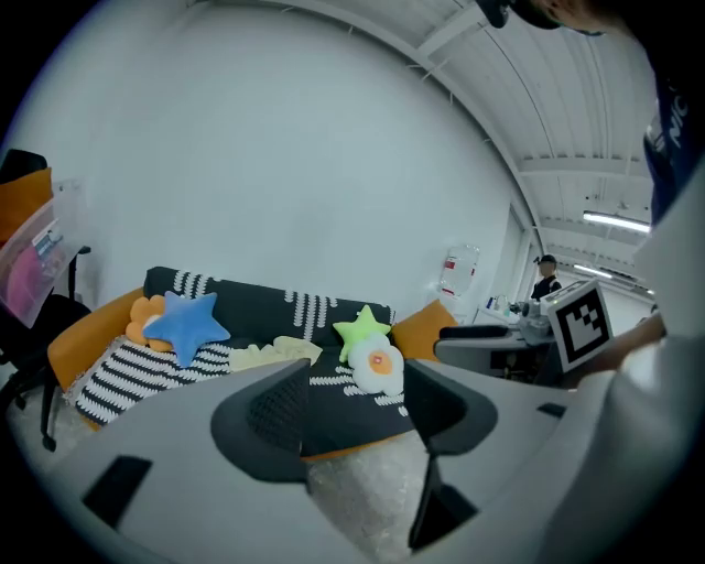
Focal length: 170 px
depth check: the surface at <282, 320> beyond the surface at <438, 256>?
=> no
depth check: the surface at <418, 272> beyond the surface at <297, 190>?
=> yes
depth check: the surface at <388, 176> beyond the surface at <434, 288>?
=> no
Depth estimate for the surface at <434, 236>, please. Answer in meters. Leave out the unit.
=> 1.25
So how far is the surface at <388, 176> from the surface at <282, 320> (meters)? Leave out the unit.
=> 1.09
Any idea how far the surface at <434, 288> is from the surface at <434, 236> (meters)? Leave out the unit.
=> 0.45
